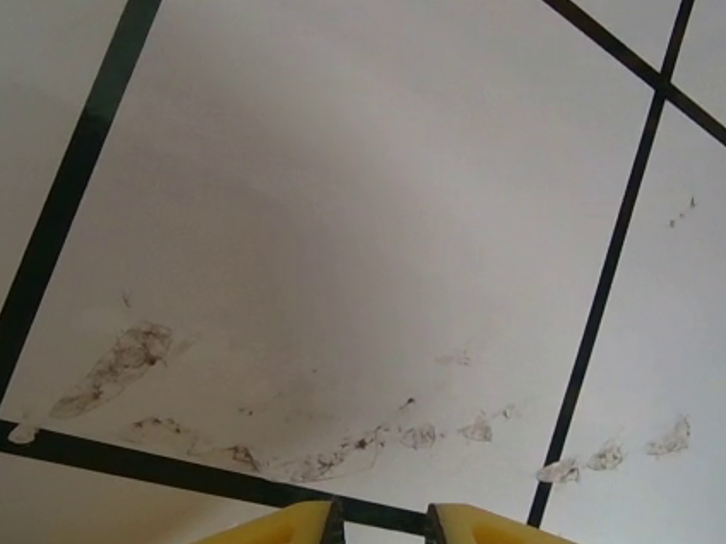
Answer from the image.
The z-distance from the camera to the spot at pixel [9, 19] is 0.085 m.
The spot at pixel [487, 106] lies at roughly 0.121 m from the camera.
The spot at pixel [175, 281] is at a depth of 0.096 m.
The estimated depth of the spot at pixel [595, 433] from the camera is 0.139 m.
Comparing the spot at pixel [415, 199] and the spot at pixel [617, 101], the more distant object is the spot at pixel [617, 101].
